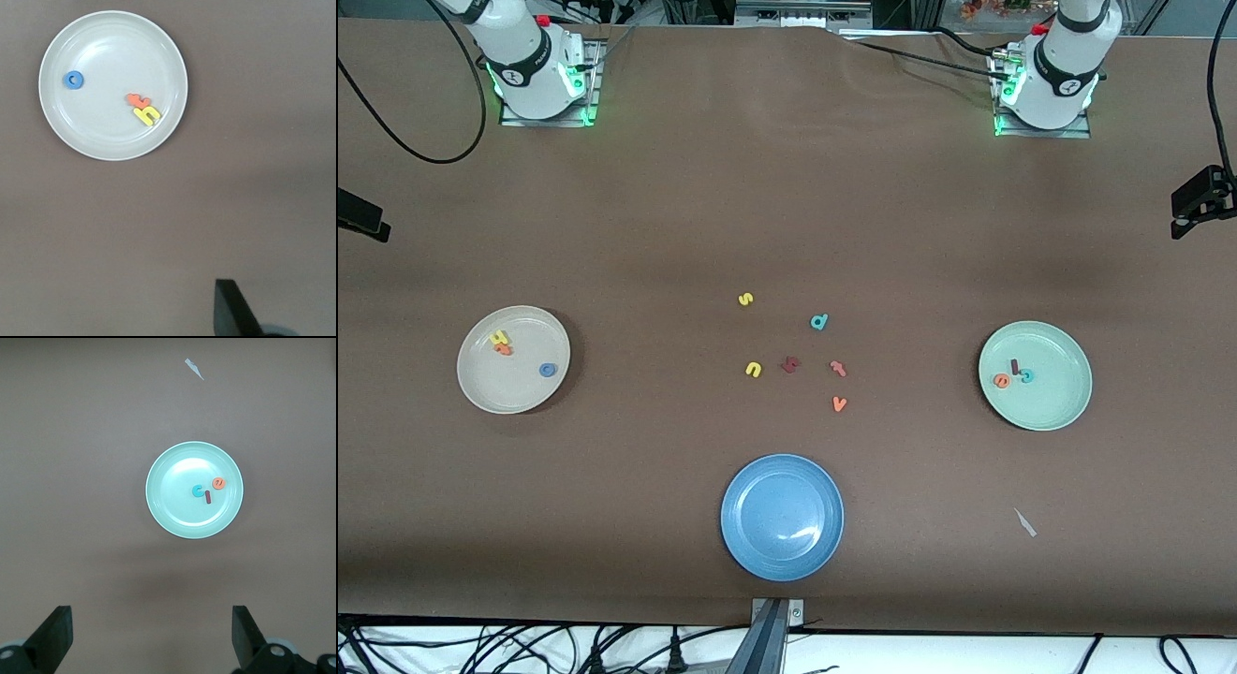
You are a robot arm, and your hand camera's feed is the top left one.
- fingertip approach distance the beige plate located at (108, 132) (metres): 0.390
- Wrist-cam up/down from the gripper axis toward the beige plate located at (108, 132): up
